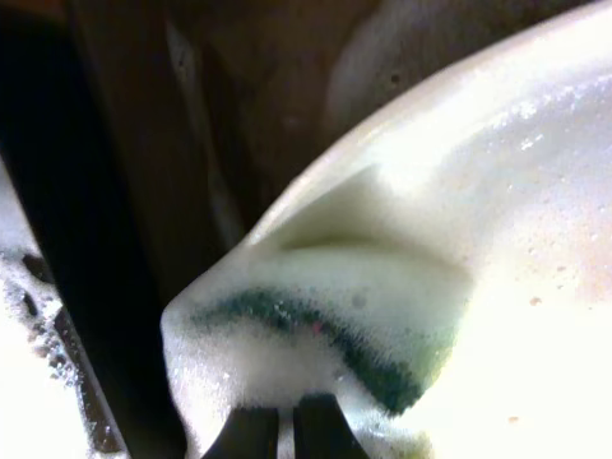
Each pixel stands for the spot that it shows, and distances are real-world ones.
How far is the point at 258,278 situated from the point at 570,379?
74 mm

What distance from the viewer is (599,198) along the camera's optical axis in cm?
8.2

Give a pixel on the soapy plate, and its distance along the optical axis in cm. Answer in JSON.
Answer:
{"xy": [556, 218], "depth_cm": 8.5}

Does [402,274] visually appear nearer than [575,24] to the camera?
No

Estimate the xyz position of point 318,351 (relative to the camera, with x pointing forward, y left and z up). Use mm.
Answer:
(85, -2, -25)

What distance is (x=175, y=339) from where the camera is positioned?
9.2cm

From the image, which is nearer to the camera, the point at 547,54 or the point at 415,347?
the point at 547,54

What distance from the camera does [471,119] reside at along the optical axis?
0.270ft

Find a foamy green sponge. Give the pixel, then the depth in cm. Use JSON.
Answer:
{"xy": [315, 334], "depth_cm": 8.5}

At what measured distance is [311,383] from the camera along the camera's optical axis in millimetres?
83

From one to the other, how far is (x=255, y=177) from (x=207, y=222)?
0.017m

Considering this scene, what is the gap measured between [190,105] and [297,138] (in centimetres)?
2.9

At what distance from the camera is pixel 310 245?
0.300 feet

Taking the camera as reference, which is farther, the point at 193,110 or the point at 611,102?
the point at 193,110

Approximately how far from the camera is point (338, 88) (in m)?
0.091

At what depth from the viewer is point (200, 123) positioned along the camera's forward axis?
0.337 feet

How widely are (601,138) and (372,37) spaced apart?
0.048m

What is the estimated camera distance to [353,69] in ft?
0.292

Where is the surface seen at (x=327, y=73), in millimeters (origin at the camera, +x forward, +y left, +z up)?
(91, -5, 34)
